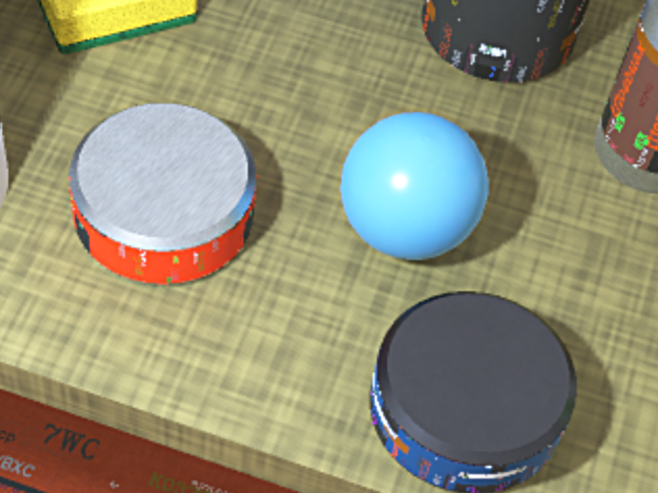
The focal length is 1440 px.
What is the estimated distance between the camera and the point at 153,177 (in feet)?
2.130

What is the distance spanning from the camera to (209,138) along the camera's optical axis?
66.5 cm

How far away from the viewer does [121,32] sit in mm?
738

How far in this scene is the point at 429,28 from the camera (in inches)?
29.36

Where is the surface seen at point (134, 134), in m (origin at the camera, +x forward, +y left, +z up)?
(0.663, 0.089, 0.051)

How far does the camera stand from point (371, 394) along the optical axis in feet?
2.035

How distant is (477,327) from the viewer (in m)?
0.618

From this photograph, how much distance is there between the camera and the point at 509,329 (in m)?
0.619

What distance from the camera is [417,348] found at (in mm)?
609

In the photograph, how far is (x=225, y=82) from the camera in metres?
0.732
